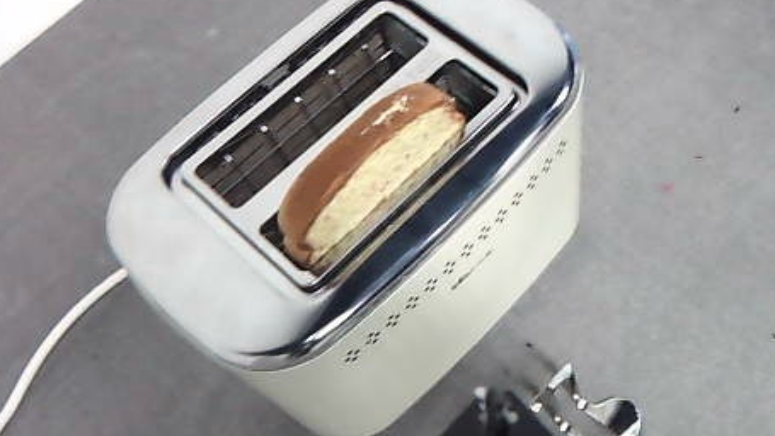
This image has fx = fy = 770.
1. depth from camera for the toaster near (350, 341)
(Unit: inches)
14.8 in.
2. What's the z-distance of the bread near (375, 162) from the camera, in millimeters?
350 mm.
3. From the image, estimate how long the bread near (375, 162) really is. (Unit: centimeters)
10.4 cm.
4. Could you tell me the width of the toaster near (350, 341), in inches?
9.8 in.
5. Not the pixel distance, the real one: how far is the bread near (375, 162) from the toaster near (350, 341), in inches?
3.5 in.
